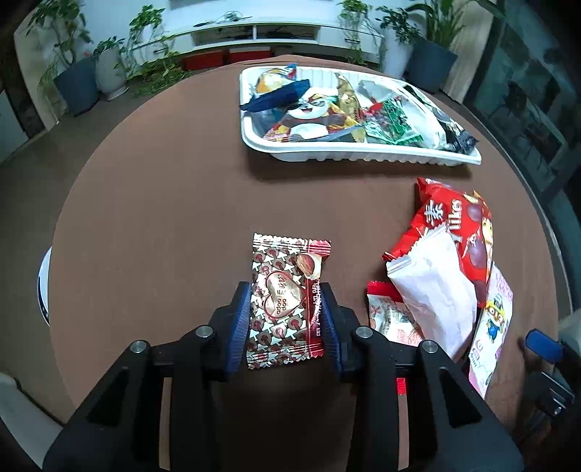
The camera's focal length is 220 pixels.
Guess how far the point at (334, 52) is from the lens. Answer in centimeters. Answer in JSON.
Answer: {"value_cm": 147.4}
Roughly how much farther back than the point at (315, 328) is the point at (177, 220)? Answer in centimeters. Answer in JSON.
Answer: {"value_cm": 4.9}
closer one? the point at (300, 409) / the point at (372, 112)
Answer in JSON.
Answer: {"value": "point at (300, 409)"}
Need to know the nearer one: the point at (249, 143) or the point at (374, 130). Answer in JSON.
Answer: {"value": "point at (249, 143)"}
